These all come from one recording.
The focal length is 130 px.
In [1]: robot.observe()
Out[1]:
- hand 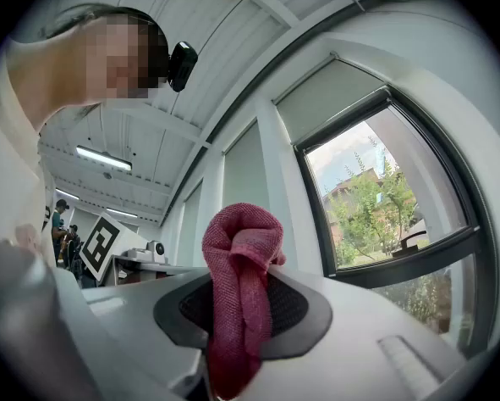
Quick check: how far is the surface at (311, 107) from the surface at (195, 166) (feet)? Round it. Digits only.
7
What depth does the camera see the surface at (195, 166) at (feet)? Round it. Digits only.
7
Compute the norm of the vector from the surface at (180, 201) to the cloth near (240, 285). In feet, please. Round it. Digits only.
10
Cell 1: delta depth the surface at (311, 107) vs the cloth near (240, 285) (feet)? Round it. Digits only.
2
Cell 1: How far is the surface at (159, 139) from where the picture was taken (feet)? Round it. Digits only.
6
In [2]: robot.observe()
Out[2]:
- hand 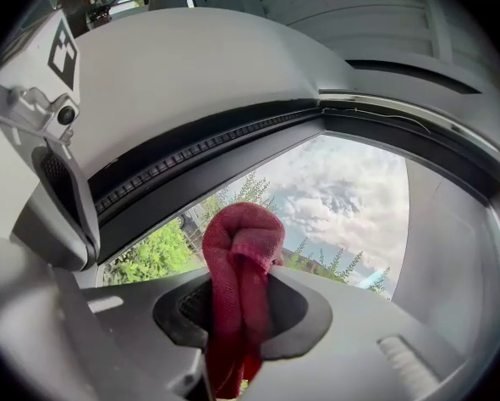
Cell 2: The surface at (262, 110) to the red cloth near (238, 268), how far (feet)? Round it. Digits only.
1
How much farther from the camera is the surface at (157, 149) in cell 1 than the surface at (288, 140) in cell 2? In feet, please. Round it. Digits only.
5
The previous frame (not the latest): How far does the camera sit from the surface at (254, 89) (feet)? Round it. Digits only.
4
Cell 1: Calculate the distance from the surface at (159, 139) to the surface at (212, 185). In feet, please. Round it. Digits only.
4
